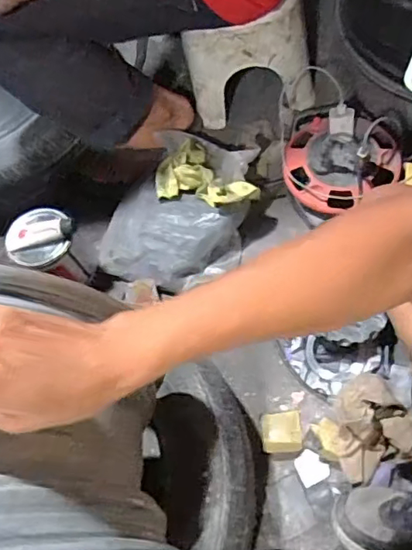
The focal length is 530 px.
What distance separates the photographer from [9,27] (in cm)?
71.6

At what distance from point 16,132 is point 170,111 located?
0.834 ft

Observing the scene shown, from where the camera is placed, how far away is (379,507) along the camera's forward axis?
2.231 ft

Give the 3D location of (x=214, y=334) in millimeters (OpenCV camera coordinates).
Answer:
(9, 39, 368)

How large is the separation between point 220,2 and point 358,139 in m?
0.305

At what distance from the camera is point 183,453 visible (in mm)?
671

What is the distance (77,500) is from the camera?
409mm

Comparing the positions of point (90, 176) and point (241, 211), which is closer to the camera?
point (241, 211)

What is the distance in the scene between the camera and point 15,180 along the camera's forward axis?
3.136 ft

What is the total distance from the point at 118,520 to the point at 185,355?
15.1cm

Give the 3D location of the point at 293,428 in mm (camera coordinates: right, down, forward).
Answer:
(137, 227, 789)

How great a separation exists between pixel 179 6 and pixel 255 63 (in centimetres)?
19.7

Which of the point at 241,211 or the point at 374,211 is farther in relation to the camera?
the point at 241,211

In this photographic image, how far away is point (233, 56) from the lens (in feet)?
2.889

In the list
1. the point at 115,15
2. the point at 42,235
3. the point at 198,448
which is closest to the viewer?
the point at 198,448

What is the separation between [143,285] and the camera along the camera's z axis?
0.916 m

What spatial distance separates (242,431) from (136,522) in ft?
0.839

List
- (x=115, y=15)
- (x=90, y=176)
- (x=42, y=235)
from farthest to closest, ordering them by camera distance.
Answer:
(x=90, y=176) > (x=42, y=235) > (x=115, y=15)

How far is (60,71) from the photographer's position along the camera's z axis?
0.805 m

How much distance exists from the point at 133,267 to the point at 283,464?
394 mm

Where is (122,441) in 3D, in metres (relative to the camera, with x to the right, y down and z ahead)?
(-0.070, 0.149, 0.504)

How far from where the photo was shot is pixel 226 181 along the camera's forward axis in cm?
91.7
